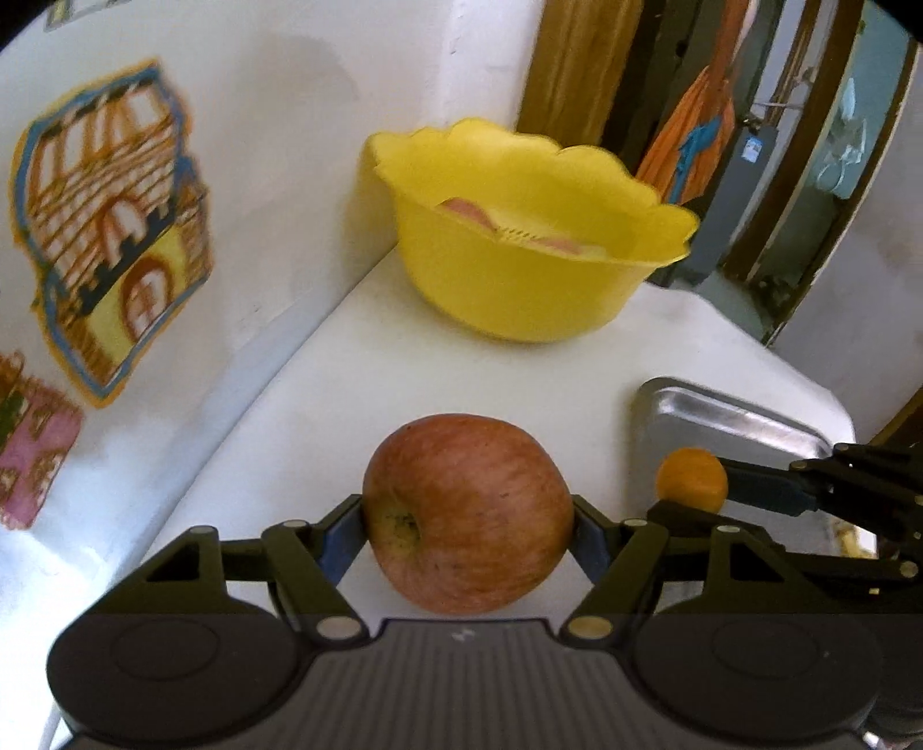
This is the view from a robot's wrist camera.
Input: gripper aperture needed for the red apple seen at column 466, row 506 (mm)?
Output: ~63mm
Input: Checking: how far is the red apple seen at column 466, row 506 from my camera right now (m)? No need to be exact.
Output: ~0.11m
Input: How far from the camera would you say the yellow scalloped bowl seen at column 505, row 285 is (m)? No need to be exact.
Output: ~0.22m
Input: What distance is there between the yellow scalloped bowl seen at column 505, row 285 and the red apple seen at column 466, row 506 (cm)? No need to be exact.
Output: ~14cm
